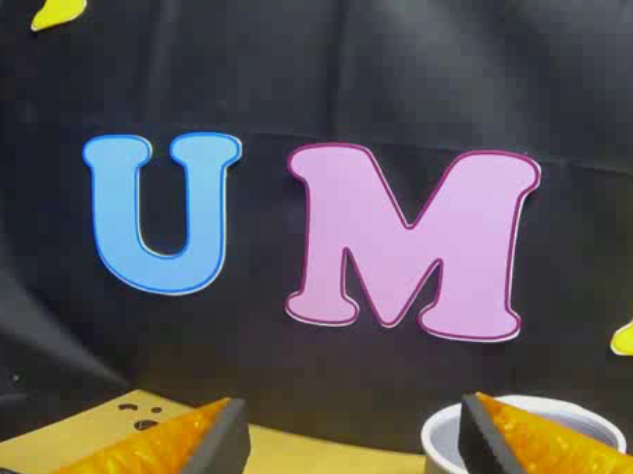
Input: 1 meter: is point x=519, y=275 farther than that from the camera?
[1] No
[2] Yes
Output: [1]
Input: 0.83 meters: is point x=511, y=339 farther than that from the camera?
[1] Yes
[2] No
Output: [2]
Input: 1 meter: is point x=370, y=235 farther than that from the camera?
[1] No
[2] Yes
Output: [1]
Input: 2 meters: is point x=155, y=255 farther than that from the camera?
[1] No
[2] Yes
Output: [1]
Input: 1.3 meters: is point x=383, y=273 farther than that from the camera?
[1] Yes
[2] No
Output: [2]
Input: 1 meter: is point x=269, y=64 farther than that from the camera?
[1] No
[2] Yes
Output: [1]
